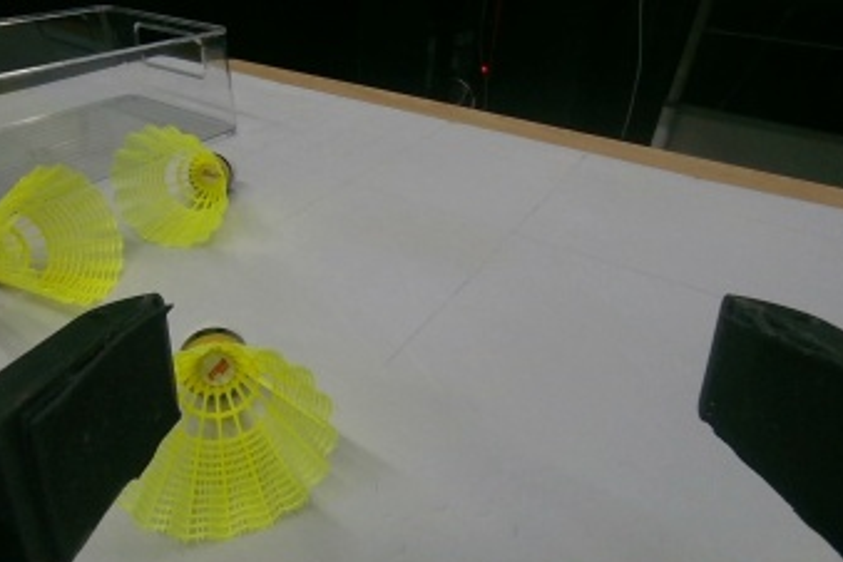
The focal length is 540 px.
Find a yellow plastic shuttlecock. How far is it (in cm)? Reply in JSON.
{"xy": [237, 466], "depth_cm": 17.8}
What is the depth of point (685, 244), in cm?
31.3
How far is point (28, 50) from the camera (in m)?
0.411
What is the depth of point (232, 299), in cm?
26.0
